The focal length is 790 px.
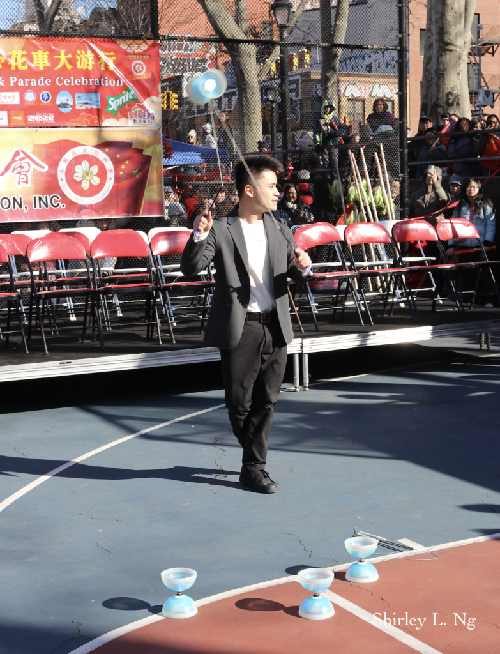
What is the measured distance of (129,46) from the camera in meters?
9.59

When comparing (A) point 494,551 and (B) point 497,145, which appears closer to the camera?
(A) point 494,551

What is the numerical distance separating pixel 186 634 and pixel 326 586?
1.98 ft

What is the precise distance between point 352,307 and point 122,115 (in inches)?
147

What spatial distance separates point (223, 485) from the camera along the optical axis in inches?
200

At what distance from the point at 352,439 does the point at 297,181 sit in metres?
6.39

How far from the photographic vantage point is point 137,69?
9.70 meters

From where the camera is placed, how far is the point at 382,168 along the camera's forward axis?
38.8 feet

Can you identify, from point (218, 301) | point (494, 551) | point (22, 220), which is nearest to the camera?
point (494, 551)

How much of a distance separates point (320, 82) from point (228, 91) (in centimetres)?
138

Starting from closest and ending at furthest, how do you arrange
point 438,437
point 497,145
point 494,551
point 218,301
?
point 494,551, point 218,301, point 438,437, point 497,145

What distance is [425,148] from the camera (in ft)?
45.4

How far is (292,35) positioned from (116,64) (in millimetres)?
2869

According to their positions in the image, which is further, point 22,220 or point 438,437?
point 22,220

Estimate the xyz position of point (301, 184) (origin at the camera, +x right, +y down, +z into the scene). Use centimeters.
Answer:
(76, -212, 1174)

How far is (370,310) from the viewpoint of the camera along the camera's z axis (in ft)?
33.4

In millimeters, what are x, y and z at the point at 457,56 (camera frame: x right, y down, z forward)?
(5254, -6847, 19953)

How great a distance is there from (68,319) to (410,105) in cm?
3600

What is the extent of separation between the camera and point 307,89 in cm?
1202

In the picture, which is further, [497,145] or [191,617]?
[497,145]

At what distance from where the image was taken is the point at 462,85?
2016 cm

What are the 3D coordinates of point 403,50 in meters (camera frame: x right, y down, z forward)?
(2.15, -3.86, 10.99)

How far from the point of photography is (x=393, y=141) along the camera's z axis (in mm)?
11656
